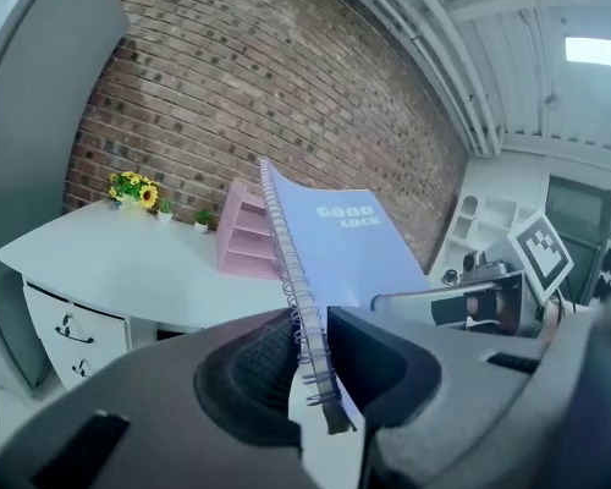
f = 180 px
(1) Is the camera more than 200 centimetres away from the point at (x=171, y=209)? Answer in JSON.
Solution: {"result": false}
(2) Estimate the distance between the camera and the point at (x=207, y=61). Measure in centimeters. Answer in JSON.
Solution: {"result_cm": 52}
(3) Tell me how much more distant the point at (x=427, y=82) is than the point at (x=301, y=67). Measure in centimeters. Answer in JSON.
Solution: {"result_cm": 40}
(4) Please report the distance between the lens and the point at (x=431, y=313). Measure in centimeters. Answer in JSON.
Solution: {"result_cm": 12}
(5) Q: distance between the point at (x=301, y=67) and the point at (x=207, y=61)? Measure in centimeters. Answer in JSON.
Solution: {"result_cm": 47}
